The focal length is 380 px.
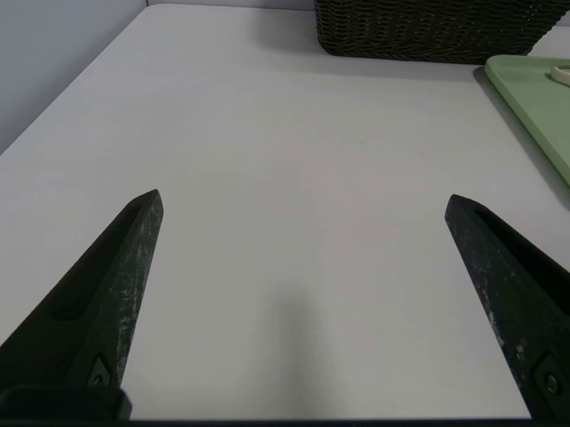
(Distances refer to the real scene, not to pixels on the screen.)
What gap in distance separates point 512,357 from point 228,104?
313 millimetres

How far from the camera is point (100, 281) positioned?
80mm

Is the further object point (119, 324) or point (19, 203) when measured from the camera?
point (19, 203)

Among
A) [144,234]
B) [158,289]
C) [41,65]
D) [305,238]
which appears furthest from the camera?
[41,65]

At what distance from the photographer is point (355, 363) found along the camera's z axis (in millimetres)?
181

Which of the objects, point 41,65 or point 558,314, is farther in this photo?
point 41,65

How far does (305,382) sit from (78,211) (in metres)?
0.18

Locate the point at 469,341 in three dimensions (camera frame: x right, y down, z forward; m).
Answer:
(0.092, 0.064, 0.192)

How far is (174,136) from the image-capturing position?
0.31m

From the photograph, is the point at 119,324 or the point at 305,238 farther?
the point at 305,238

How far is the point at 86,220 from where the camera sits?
0.777 feet

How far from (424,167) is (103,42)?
40.0cm

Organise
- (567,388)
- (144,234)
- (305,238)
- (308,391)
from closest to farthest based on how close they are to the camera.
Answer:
1. (567,388)
2. (144,234)
3. (308,391)
4. (305,238)

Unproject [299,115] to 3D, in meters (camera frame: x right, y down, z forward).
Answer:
(0.013, -0.088, 0.344)

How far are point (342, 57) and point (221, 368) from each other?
378 millimetres

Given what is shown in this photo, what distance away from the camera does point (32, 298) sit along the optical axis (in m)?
0.20

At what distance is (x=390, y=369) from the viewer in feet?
0.59

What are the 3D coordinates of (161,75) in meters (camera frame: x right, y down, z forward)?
(-0.128, -0.143, 0.390)

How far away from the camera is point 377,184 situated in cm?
27.8

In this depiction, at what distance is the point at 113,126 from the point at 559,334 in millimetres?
327

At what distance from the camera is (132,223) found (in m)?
0.10

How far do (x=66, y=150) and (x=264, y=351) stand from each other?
0.730 feet

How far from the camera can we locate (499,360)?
0.19 metres
